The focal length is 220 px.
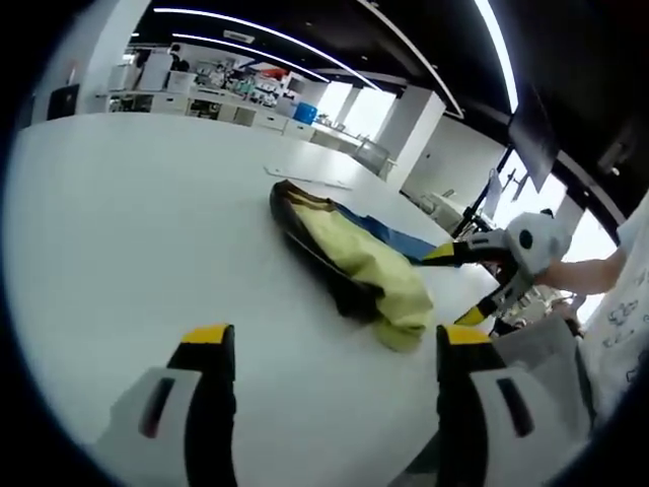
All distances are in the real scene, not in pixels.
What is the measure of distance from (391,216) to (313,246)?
1.384 ft

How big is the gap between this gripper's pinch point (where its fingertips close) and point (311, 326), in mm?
100

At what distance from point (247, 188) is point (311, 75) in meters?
7.920

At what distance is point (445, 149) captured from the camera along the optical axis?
14.940 feet

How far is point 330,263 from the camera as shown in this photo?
266 millimetres

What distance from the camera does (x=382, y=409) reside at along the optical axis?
0.514 ft

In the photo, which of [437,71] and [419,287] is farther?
[437,71]

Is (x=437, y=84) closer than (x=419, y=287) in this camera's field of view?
No

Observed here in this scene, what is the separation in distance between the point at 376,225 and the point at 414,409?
0.376m

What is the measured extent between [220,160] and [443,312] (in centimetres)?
57.6

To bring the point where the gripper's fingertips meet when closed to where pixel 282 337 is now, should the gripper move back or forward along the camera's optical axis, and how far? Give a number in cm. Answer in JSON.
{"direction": "forward", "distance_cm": 6.2}

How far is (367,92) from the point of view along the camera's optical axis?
17.961 feet

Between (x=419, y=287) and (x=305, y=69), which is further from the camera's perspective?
(x=305, y=69)

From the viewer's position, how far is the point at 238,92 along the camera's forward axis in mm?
4226

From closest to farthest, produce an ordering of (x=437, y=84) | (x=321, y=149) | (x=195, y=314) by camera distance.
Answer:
(x=195, y=314) → (x=321, y=149) → (x=437, y=84)

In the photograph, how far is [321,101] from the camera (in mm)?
6509

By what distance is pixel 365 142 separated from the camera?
3.073m

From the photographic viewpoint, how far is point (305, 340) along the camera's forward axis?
195 mm

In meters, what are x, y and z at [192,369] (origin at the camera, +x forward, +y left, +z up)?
(0.060, 0.057, -0.053)

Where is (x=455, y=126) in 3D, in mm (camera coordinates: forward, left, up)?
(4292, -3121, 2872)

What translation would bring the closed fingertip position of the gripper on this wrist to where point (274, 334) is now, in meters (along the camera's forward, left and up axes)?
(0.060, 0.054, -0.041)

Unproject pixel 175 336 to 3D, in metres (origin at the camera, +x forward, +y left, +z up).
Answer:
(0.131, 0.134, -0.083)

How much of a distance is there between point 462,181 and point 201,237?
539.6 cm

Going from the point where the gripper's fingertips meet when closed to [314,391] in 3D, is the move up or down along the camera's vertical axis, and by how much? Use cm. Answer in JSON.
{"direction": "down", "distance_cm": 8.3}

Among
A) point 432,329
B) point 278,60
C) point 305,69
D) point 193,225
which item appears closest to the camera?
point 193,225

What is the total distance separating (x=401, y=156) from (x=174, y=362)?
15.882ft

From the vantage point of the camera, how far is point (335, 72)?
555.9cm
